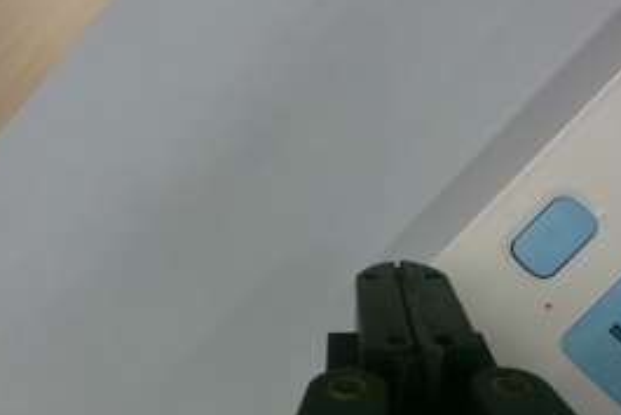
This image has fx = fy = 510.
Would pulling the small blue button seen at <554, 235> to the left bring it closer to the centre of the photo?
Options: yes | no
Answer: yes
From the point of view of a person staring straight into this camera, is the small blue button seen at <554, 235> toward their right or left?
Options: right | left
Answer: left
